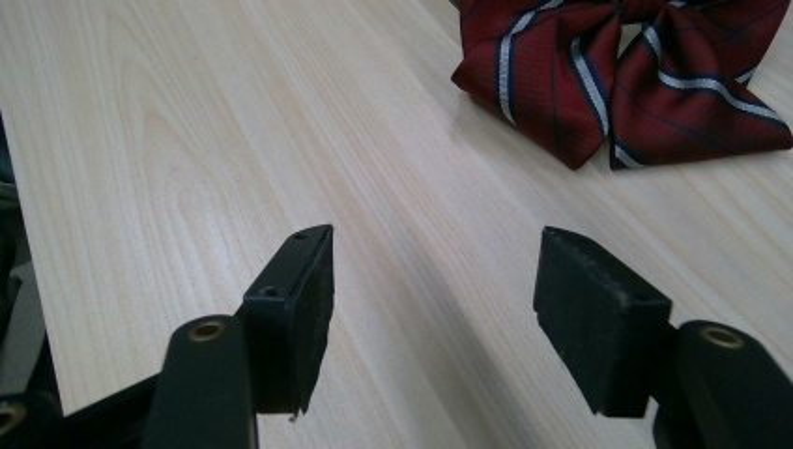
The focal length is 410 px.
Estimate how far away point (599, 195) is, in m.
0.16
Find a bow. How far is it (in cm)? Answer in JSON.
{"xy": [663, 100], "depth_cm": 15.6}
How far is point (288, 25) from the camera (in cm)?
21.3
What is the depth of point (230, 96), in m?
0.20
